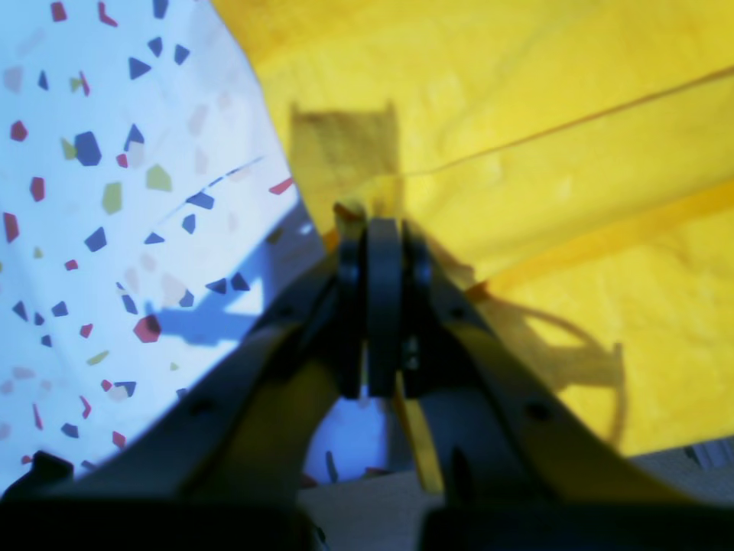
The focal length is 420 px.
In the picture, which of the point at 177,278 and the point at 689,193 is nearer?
the point at 689,193

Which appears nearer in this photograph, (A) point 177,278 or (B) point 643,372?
(B) point 643,372

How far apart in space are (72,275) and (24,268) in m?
0.03

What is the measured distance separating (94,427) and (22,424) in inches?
1.86

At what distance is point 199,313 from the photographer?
182 millimetres

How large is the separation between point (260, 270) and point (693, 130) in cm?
15.3

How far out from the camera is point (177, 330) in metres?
0.19

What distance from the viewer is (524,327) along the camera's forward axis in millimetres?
144

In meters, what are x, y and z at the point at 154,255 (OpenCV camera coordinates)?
(-0.092, -0.008, 0.183)

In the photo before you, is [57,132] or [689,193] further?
[57,132]

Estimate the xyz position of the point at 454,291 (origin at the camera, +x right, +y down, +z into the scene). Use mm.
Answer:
(21, 4, 97)

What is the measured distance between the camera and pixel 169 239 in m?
0.18

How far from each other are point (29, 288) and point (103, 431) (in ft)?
0.26

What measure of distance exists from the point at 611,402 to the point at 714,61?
0.11 metres

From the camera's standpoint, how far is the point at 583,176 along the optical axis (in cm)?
12.4

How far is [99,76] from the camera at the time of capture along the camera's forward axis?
17.3 centimetres

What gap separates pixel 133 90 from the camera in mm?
171

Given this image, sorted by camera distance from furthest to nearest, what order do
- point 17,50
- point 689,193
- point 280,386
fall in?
point 17,50 > point 689,193 > point 280,386

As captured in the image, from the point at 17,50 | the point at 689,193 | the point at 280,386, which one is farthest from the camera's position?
the point at 17,50

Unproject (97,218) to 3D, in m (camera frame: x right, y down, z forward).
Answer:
(-0.119, -0.025, 0.186)

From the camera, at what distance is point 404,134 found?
0.14 meters

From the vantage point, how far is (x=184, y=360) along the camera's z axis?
18.8 centimetres

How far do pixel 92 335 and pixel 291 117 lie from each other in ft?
0.47
